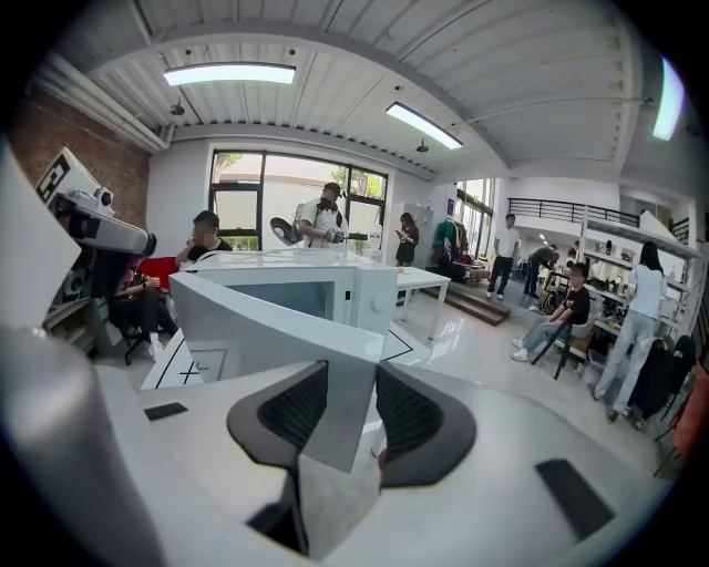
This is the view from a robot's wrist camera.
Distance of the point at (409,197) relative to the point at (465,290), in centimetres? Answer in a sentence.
The real-world distance between the point at (465,290) and the point at (409,197) is approximately 247.0 cm.
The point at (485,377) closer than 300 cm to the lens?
Yes
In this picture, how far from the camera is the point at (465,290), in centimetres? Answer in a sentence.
Relative to the camera, the point at (465,290) sits at a depth of 319.3 cm.
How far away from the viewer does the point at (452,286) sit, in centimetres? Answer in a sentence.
Measured from the camera, the point at (452,286) is 347.3 cm away.
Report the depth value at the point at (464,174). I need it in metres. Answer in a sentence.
From the viewpoint of this photo, the point at (464,174) is 2.881 m away.
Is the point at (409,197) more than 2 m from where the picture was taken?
Yes
